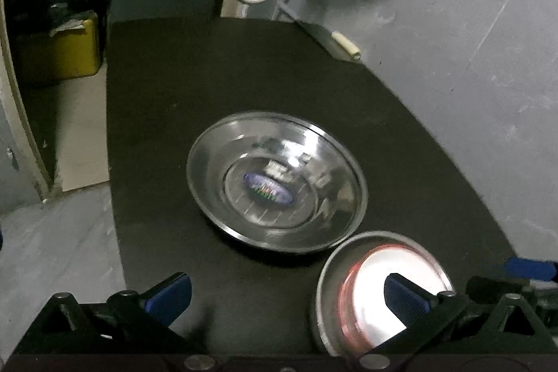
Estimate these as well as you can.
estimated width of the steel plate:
0.165 meters
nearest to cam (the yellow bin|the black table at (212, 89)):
The black table
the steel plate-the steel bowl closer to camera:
The steel bowl
